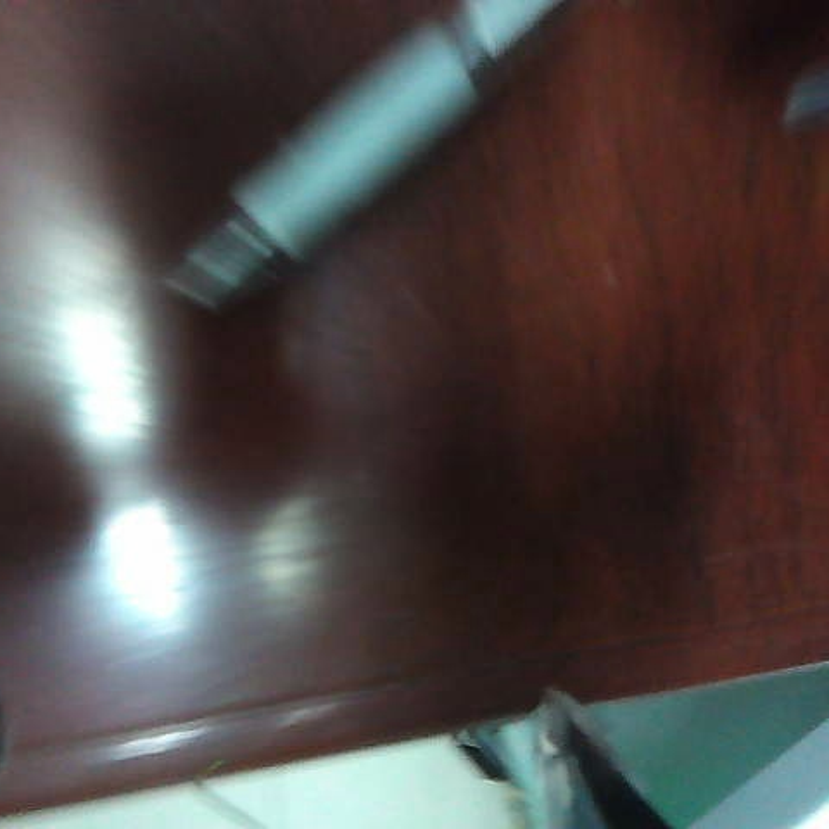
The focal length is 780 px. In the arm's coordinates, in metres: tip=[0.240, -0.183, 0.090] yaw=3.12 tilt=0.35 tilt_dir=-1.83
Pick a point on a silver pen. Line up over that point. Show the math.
Silver pen: pixel (425, 87)
Going straight down, the gripper lands at: (271, 580)
Error right in the image ≈ 0.024 m
Error up in the image ≈ 0.086 m
Image right, in the arm's axes = (cos(yaw), sin(yaw)) = (cos(3.12), sin(3.12)) = (-1.000, 0.022)
Image up, in the arm's axes = (-sin(yaw), cos(yaw)) = (-0.022, -1.000)
Move = error right × image right + error up × image up = 0.024 × (-1.000, 0.022) + 0.086 × (-0.022, -1.000) = (-0.026, -0.085) m
Goal = tip + move = (0.240, -0.183) + (-0.026, -0.085) = (0.214, -0.268) m
Length of the move = √((-0.026)² + (-0.085)²) = 0.089 m
Lined up before moving (within 0.02 m)? 0.089 ≥ 0.02, so no
